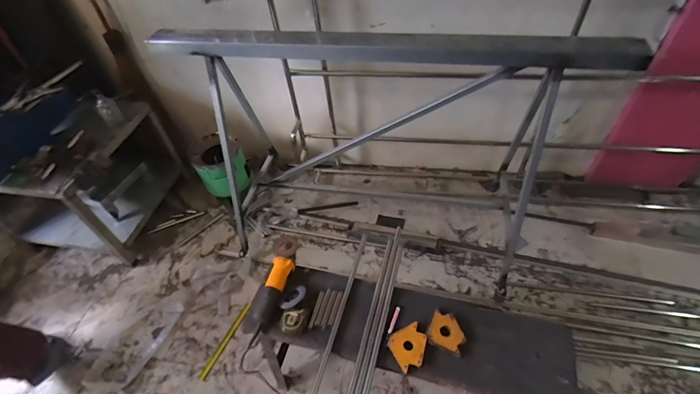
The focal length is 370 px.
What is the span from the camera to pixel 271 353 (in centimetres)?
125.1

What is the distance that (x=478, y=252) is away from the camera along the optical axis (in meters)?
1.686

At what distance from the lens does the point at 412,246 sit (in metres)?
1.720

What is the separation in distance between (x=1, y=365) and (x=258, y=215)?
1.088 meters

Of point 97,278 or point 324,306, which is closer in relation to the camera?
point 324,306

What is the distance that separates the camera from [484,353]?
1010mm

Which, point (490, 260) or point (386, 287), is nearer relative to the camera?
point (386, 287)

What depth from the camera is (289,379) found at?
139.7cm

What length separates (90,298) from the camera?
166.2cm

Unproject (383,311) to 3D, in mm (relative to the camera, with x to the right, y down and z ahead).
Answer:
(101, 345, 1102)

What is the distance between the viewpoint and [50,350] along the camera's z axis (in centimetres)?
140.9

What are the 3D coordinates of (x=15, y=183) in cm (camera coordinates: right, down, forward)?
(-125.0, -5.1, 137.2)

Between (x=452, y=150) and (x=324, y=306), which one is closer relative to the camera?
(x=324, y=306)

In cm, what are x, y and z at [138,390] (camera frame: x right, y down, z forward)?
(-80.5, 73.6, 139.4)

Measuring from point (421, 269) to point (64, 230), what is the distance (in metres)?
1.695

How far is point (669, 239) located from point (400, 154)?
1304 mm

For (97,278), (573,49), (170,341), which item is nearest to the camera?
(573,49)

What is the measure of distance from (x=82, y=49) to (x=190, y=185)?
79.9 centimetres

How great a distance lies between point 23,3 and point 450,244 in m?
2.180

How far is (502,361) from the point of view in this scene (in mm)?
994

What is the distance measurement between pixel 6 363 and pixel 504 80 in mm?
2149

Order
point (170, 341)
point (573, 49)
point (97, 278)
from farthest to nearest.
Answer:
point (97, 278), point (170, 341), point (573, 49)

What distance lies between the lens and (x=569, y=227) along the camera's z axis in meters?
1.745
